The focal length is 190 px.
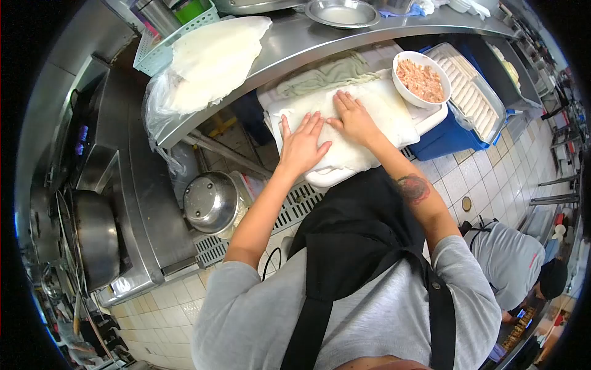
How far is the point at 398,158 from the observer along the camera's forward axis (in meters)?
0.359

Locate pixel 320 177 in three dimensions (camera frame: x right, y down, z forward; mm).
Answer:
(37, -40, 460)

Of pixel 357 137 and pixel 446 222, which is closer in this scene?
pixel 446 222

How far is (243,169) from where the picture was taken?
108.6 centimetres

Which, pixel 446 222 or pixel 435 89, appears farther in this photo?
pixel 435 89

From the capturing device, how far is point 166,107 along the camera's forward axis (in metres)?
0.284

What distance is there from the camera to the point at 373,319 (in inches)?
6.24

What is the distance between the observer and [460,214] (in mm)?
1045

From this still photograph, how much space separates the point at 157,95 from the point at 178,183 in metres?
0.767

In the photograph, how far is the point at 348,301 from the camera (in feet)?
0.605

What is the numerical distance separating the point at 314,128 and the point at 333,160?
0.288 ft

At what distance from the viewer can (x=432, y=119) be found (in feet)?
1.456

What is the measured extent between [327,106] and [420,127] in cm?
27.1

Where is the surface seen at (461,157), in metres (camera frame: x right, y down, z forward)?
(1.217, -0.286, 1.087)

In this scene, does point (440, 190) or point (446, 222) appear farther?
point (440, 190)

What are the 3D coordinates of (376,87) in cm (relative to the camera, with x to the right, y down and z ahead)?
(20.1, -30.2, 45.0)

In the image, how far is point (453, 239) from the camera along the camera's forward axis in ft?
0.763

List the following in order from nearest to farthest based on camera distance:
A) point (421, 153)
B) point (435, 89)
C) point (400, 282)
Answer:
point (400, 282), point (435, 89), point (421, 153)

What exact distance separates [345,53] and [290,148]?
0.357 metres

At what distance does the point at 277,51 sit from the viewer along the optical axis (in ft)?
1.431

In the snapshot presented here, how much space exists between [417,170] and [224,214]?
59.6cm

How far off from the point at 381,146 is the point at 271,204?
26.4cm

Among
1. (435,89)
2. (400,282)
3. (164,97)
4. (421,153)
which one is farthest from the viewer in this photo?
(421,153)
